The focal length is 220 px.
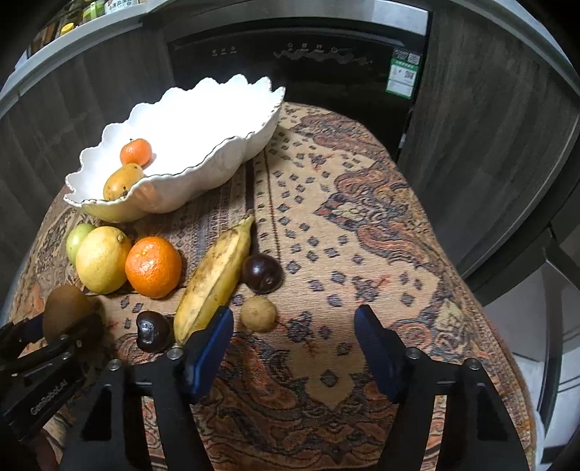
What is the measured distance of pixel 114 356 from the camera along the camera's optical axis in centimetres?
11.7

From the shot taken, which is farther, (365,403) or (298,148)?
(298,148)

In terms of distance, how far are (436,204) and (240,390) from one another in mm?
492

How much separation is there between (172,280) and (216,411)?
93 millimetres

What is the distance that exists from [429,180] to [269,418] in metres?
0.47

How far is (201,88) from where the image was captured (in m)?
0.27

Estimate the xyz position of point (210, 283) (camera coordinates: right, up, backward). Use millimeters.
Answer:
(-50, -21, -129)

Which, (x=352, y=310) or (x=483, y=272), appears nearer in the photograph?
(x=352, y=310)

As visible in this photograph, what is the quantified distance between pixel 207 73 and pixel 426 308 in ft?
1.98

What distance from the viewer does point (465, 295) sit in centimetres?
16.6

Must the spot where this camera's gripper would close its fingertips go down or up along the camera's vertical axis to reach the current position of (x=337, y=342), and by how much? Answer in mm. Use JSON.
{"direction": "down", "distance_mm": 22}

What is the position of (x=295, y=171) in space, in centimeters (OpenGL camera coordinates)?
(0.3, 8.0, -22.0)

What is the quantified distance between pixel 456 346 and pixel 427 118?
1.174 ft

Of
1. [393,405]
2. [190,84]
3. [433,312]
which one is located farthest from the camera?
[190,84]

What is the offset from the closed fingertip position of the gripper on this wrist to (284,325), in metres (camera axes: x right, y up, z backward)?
(-0.006, -0.013, -0.008)

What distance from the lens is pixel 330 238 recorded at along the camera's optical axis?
17.4 cm

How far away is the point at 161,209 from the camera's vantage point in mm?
156

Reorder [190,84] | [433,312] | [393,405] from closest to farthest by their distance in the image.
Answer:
[393,405] < [433,312] < [190,84]

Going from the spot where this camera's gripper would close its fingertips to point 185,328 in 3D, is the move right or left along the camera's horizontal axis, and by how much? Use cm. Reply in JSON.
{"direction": "left", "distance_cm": 6.5}

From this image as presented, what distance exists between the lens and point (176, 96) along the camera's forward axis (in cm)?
26.5

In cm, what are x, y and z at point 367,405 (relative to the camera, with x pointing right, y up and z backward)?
(4.5, -9.4, -10.5)

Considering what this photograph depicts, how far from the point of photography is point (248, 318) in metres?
0.12

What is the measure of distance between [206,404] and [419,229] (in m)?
0.23

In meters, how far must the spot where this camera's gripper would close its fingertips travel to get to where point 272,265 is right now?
0.03

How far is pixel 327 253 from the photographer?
167 mm

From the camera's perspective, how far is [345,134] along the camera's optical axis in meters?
0.26

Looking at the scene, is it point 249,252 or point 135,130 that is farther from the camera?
point 135,130
